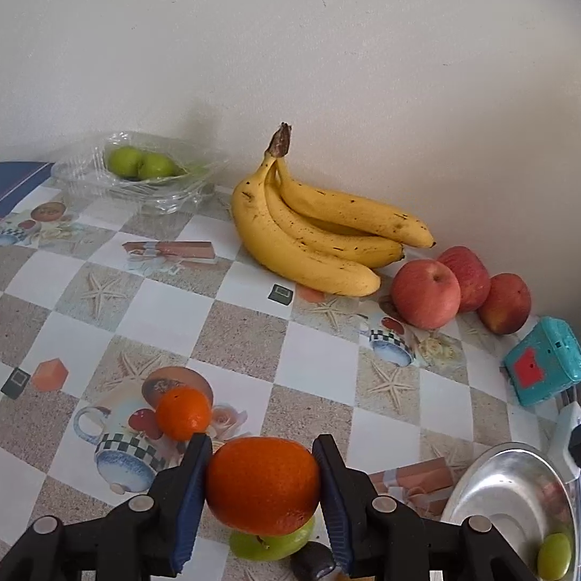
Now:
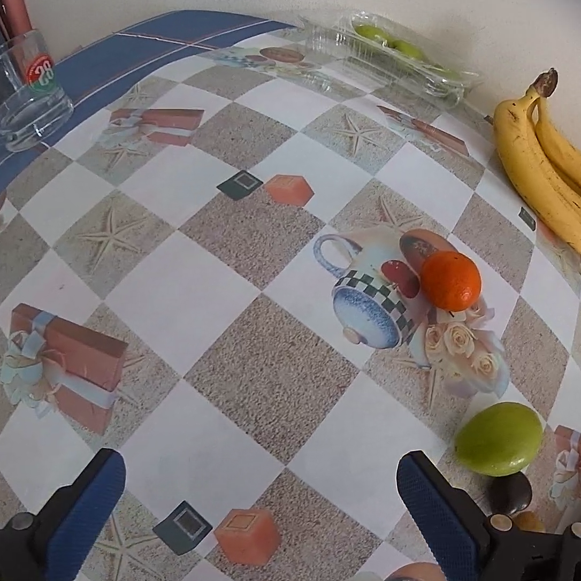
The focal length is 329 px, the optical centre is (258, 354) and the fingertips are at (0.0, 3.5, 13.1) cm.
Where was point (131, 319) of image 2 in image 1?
out of view
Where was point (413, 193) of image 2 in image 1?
[152, 333]
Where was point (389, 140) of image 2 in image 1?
[127, 285]
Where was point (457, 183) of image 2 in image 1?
[195, 300]
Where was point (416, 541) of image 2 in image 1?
out of view
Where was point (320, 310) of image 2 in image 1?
[89, 475]
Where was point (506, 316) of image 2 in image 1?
[262, 411]
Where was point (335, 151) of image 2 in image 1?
[81, 320]
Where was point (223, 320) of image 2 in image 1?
[30, 504]
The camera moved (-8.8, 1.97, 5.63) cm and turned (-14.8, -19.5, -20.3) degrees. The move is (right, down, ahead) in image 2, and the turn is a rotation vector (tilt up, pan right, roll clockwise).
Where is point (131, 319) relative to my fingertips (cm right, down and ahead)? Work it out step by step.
Same point in image 1: out of view, so can't triangulate
Depth ≈ 17.0 cm
Right of the camera ≈ -7.0 cm
Down from the camera ≈ -2.0 cm
From the fingertips = (right, down, depth) − fingertips = (-7.0, -2.0, 17.0) − (0.0, 3.5, 13.1) = (-7.0, -5.5, 3.9) cm
Would the fingertips close on that exact spot? no
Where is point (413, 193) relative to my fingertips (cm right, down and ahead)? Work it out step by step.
Same point in image 1: (152, 333)
Lens distortion: too large to triangulate
Depth ≈ 19.5 cm
Right of the camera ≈ 11.1 cm
Down from the camera ≈ -11.5 cm
From the fingertips = (right, down, depth) − fingertips = (11.1, -11.5, 19.5) − (0.0, 3.5, 13.1) = (11.1, -15.0, 6.4) cm
Would the fingertips close on that exact spot? no
